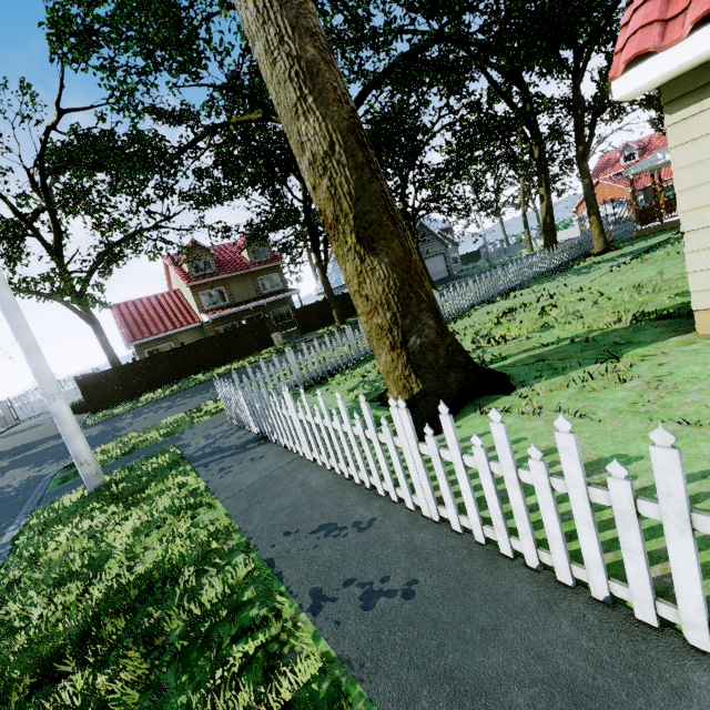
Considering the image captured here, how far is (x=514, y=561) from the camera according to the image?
2.40 metres

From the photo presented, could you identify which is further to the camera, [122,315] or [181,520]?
[122,315]

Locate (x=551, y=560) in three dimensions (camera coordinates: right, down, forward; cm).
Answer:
(121, 127, 219)

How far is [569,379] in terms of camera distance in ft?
14.5

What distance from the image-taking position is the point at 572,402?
13.3ft

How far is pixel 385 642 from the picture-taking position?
214cm

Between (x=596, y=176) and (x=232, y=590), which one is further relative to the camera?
(x=596, y=176)

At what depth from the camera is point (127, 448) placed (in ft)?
30.3

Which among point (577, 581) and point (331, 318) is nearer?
point (577, 581)

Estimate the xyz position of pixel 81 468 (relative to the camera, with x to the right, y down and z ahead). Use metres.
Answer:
(-5.03, 2.09, 6.54)

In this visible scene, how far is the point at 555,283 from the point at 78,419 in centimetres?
2522

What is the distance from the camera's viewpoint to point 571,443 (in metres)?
1.79

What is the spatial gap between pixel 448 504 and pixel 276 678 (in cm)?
157

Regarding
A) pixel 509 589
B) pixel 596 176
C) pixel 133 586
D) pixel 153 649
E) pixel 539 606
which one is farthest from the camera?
pixel 596 176

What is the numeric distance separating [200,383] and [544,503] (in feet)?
63.3

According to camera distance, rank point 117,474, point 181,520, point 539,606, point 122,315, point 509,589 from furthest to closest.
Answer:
point 122,315 → point 117,474 → point 181,520 → point 509,589 → point 539,606

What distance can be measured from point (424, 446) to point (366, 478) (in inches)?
48.2

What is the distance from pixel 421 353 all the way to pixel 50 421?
3105 centimetres

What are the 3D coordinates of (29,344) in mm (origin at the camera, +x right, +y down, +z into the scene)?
(-5672, -184, 6184)

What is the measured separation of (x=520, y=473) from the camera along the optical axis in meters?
2.13

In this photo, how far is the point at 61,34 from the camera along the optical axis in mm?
13055

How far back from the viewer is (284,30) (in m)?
4.38

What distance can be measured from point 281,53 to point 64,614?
21.7ft
